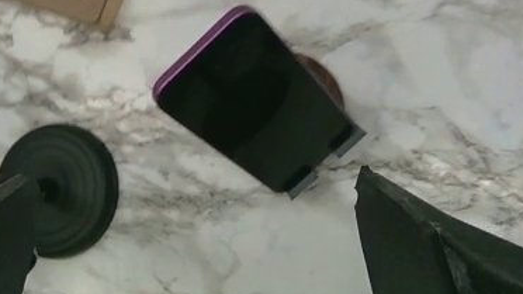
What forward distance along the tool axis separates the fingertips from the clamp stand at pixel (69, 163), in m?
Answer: 0.179 m.
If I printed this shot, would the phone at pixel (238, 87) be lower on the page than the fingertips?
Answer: No.
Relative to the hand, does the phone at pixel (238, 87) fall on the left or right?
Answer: Right.
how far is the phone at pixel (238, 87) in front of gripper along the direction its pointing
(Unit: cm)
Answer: 12.0 cm.
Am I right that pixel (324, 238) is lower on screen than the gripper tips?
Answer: Yes.
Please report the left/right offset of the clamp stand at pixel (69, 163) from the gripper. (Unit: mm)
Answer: 115 mm left.
